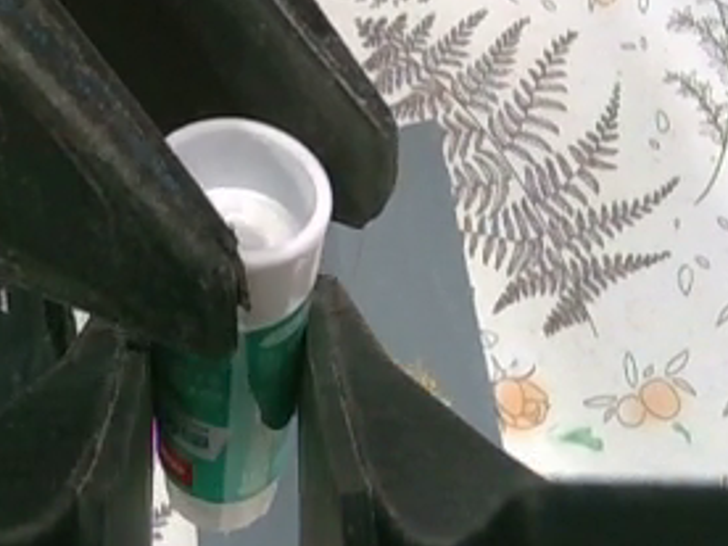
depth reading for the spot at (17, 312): 428 mm
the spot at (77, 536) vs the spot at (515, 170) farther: The spot at (515, 170)
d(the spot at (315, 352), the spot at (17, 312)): 340 mm
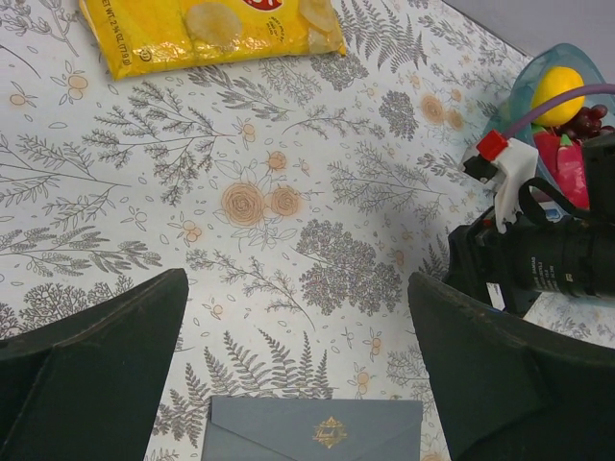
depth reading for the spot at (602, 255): 259 mm
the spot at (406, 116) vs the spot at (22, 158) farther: The spot at (406, 116)
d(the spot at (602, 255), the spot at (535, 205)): 65 mm
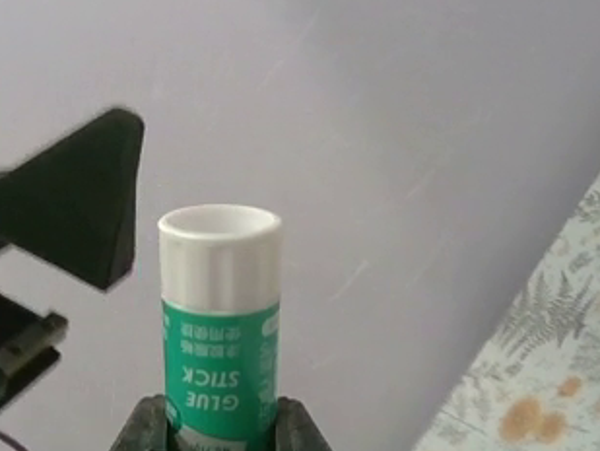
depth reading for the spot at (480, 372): 769 mm
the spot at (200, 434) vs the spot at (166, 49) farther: The spot at (166, 49)
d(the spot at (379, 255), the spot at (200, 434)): 703 mm
